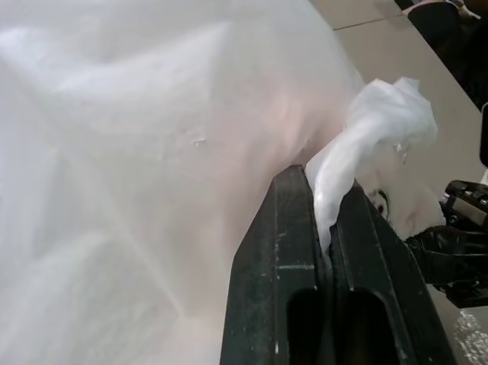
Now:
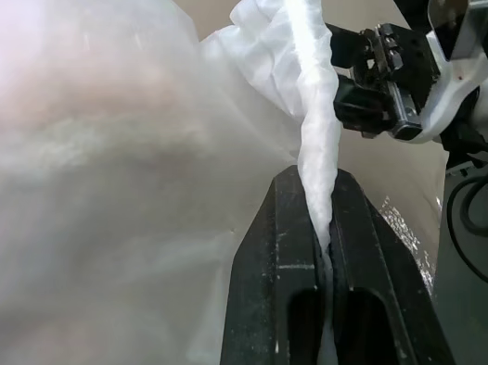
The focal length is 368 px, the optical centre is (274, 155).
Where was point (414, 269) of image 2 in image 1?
on the gripper
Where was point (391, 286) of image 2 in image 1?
on the gripper
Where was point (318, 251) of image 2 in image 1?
on the gripper
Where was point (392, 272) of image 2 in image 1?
on the gripper
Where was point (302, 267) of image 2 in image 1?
on the gripper
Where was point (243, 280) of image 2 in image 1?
on the gripper
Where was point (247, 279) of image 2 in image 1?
on the gripper
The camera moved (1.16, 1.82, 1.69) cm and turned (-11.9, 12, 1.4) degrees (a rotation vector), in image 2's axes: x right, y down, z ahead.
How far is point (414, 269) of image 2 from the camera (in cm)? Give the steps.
In image 1: it moves with the camera, so can't triangulate
Depth by eye ~ 6.3 cm
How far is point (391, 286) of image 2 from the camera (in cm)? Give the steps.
In image 1: it moves with the camera, so can't triangulate
Depth by eye ~ 5.9 cm
